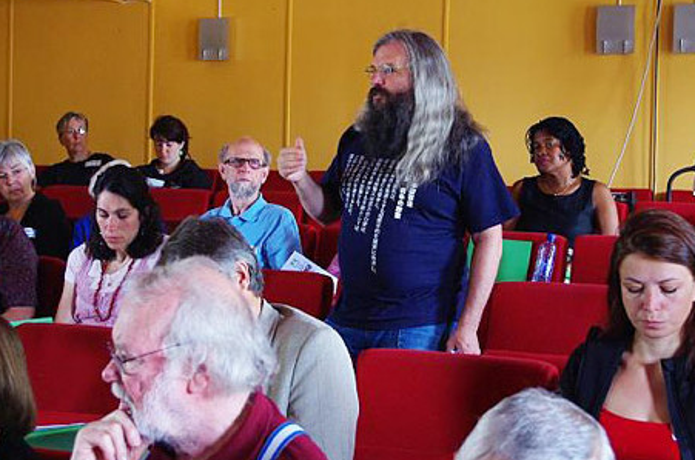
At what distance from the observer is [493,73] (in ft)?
28.6

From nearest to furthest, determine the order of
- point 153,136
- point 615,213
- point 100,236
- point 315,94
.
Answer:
point 100,236
point 615,213
point 153,136
point 315,94

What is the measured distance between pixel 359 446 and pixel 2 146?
3140 mm

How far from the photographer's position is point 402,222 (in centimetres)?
317

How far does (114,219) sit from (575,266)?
188cm

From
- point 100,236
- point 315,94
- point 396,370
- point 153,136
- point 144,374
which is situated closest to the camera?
point 144,374

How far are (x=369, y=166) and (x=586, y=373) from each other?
3.21 feet

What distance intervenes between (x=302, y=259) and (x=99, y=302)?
0.76 meters

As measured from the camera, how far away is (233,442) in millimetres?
1761

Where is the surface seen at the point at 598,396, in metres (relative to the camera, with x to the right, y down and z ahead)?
(0.58, 0.38, 2.58)

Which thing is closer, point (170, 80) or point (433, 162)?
point (433, 162)

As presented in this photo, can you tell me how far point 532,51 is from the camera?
8.58 m

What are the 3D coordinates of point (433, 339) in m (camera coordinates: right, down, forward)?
(0.25, 0.31, 3.21)

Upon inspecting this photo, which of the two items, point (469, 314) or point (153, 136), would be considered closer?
point (469, 314)

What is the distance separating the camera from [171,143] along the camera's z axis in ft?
25.6

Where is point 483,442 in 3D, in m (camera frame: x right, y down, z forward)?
(0.18, 0.29, 1.53)

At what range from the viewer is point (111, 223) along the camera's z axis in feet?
13.2

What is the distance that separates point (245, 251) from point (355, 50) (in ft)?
22.2

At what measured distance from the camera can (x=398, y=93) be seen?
10.5ft

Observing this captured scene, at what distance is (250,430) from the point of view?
1768 mm

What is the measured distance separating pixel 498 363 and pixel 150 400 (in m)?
1.23

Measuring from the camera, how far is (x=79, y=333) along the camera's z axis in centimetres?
320

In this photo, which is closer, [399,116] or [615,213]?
[399,116]
